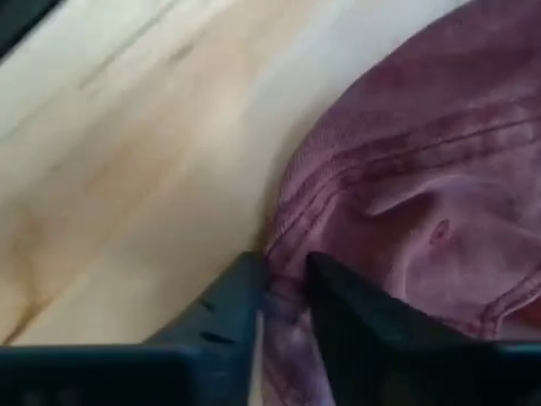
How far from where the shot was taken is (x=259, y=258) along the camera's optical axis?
0.099m

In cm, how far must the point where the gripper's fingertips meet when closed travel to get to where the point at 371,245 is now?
3.4

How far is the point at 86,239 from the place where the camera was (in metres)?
0.096

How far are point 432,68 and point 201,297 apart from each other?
115 mm

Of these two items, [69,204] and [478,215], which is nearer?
[69,204]

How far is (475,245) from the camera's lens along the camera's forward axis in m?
0.140

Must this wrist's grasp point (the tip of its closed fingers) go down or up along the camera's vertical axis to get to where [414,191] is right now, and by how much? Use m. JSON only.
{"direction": "up", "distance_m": 0.023}

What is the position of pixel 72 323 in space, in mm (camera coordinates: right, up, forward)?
(-54, -33, 97)

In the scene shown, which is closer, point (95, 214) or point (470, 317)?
point (95, 214)

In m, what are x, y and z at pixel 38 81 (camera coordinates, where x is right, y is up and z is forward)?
(-0.058, 0.031, 0.089)

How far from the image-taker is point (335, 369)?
8.3 centimetres

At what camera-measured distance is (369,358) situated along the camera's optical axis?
0.215 feet

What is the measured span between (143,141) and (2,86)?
0.117ft

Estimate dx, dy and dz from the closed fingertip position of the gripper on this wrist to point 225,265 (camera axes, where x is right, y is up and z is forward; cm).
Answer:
(-1.9, 0.0, 0.0)

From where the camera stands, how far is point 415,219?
0.130 meters

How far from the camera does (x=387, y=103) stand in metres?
0.129

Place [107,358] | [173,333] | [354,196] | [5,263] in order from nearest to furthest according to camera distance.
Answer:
[107,358], [173,333], [5,263], [354,196]

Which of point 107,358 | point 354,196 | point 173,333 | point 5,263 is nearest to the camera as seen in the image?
point 107,358

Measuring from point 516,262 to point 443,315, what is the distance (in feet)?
0.126

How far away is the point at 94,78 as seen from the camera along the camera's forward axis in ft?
0.303

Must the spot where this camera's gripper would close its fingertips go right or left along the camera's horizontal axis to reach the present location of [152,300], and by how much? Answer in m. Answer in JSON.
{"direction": "left", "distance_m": 0.040}

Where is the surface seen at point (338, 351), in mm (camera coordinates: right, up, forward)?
(15, -32, 80)

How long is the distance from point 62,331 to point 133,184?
4.5cm

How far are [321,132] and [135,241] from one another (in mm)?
68

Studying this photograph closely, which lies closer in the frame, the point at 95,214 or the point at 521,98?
the point at 95,214

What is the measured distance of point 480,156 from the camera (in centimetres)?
13.3
